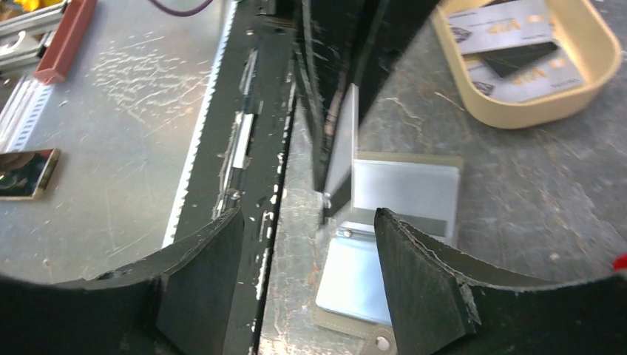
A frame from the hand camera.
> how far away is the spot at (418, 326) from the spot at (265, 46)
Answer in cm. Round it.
40 cm
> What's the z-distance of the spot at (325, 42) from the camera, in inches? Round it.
5 in
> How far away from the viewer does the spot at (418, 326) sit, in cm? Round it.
9 cm
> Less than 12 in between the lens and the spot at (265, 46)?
no
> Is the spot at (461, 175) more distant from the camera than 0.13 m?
yes
